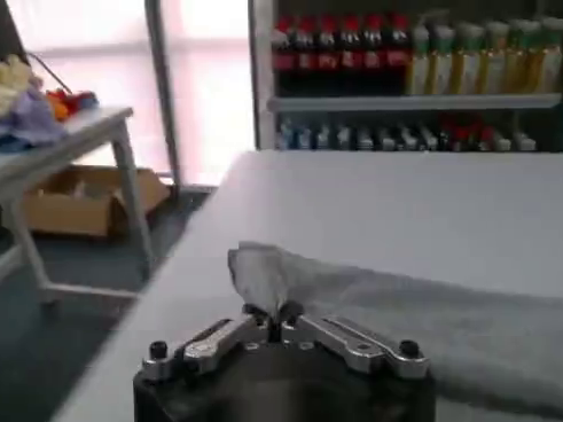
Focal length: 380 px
**How much farther than the point at column 291, row 24 is the point at column 223, row 157 from the camera (metres)? Format: JSON**
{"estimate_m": 0.77}

**The point at column 211, row 188 is how far from the camera (metres)? Format: JSON**
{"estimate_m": 2.18}

**Give me the depth of the point at column 189, row 213. Use metres. Format: JSON**
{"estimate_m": 2.04}

**In this picture, how far from the camera is the point at column 184, row 92 (metres)? Format: JSON**
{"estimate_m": 1.97}

**What is the true 3D distance from the point at column 211, row 188 to the point at column 81, row 78 (metres)? Format: JSON**
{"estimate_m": 0.95}

